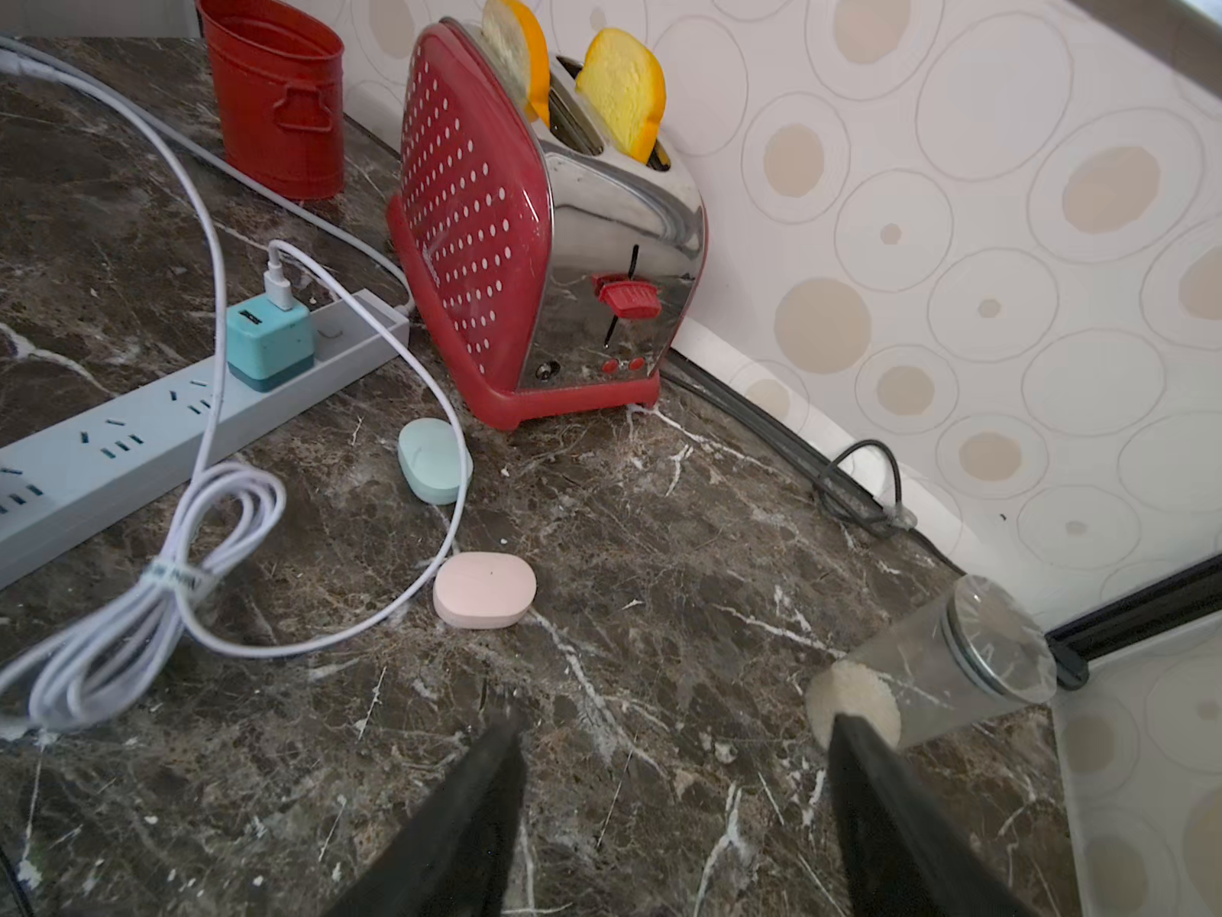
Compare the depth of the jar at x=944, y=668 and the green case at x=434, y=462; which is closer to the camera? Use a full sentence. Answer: In the comparison between the jar at x=944, y=668 and the green case at x=434, y=462, the closer to the camera is the jar.
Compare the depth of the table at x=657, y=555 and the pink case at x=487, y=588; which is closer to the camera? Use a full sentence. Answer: In the comparison between the table at x=657, y=555 and the pink case at x=487, y=588, the closer to the camera is the pink case.
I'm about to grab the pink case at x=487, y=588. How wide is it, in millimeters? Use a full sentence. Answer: The estimated width of the pink case at x=487, y=588 is 60 mm.
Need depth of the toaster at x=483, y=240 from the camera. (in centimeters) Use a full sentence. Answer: The camera is separated from the toaster at x=483, y=240 by 34.1 cm.
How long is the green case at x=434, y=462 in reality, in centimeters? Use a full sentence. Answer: The true length of the green case at x=434, y=462, not its pixel size, is 5.9 cm.
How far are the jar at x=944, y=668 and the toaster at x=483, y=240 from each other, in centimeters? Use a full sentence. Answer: The distance from the jar at x=944, y=668 to the toaster at x=483, y=240 is 37.7 cm.
